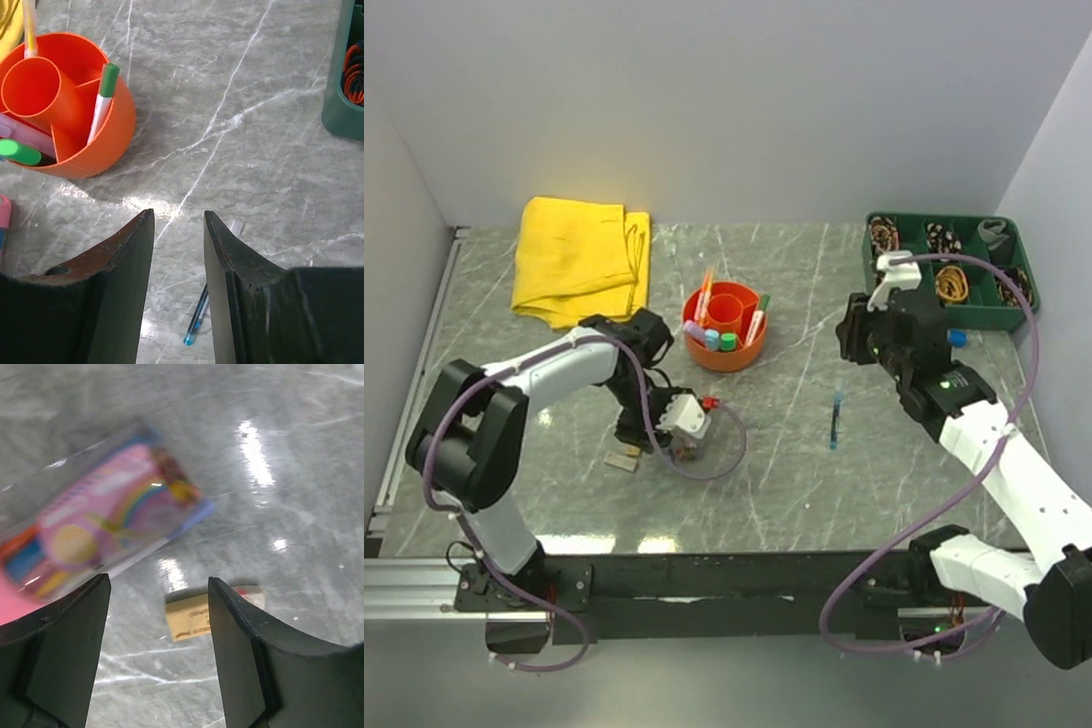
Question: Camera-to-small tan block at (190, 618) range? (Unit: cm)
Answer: 18

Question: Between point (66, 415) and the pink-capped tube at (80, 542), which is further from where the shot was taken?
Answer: point (66, 415)

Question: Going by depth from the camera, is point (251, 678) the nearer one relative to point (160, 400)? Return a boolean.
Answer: True

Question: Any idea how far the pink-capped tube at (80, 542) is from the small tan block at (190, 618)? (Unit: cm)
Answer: 9

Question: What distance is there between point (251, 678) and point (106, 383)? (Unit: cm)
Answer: 14

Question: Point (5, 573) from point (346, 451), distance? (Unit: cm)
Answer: 18

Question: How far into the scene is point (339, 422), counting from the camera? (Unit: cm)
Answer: 16

